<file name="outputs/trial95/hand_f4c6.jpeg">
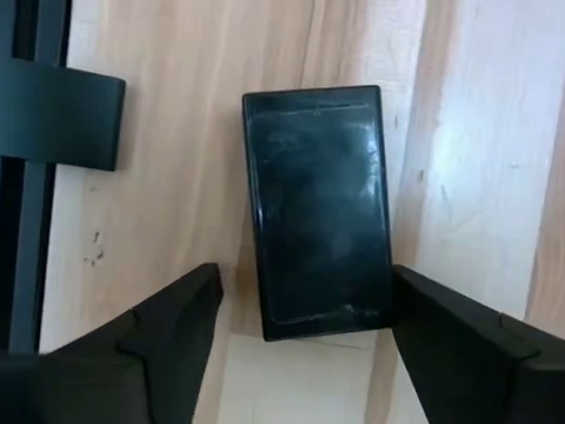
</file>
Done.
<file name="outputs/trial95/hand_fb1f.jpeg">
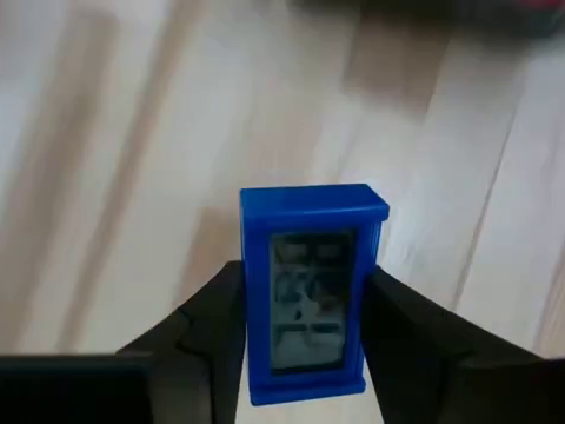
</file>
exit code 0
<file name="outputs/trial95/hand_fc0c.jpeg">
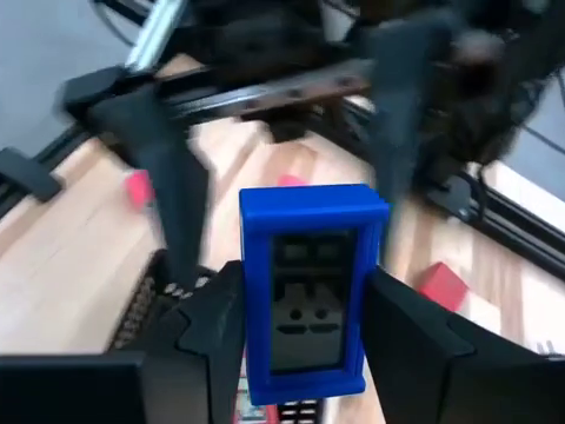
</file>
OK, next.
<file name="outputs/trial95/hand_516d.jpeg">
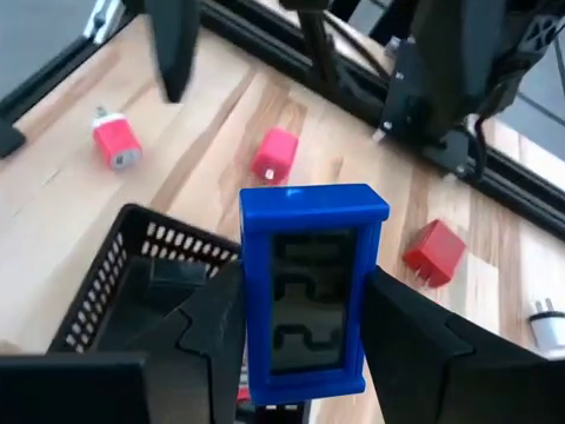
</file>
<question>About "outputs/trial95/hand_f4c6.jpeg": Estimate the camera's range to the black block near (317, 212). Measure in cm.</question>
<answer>8.9</answer>
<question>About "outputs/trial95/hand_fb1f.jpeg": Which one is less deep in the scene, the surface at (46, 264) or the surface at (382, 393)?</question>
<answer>surface at (382, 393)</answer>
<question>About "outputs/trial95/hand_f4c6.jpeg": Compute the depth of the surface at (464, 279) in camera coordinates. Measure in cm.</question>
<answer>10.8</answer>
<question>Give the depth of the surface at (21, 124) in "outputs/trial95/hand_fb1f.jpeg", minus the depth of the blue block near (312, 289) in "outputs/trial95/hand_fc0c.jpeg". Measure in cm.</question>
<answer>6.5</answer>
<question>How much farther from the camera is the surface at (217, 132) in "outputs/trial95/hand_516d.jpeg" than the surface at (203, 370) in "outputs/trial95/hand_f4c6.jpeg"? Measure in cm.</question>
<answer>29.2</answer>
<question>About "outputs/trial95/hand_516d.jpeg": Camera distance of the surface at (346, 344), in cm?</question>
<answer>10.3</answer>
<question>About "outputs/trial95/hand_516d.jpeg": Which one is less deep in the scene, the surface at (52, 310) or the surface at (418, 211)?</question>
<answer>surface at (52, 310)</answer>
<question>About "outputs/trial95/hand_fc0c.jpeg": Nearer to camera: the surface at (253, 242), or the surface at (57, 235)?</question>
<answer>surface at (253, 242)</answer>
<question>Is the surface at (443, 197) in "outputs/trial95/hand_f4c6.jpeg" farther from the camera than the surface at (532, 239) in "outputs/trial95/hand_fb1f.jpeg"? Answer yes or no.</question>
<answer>No</answer>
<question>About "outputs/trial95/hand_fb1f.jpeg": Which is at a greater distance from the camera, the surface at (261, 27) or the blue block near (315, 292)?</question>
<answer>surface at (261, 27)</answer>
